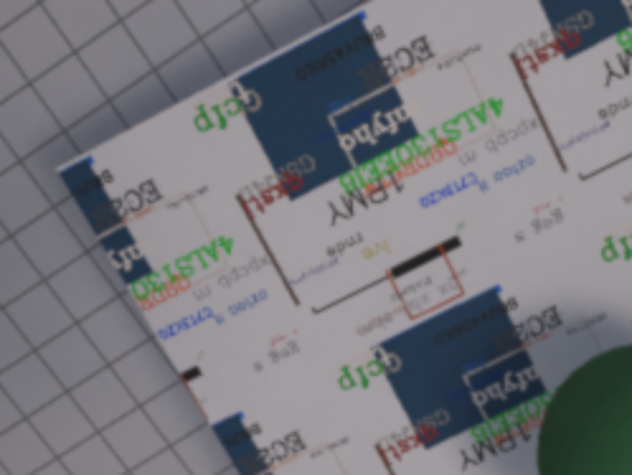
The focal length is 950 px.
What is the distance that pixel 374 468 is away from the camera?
0.241 m

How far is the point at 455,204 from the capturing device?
226mm

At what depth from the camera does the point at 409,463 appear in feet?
0.787

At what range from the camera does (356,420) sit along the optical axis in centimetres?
23.8

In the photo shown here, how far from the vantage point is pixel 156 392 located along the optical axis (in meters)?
0.268

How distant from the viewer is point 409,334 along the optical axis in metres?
0.233

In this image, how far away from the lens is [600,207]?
0.735 feet

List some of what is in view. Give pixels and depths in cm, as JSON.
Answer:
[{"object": "book", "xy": [468, 275], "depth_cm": 22.9}]
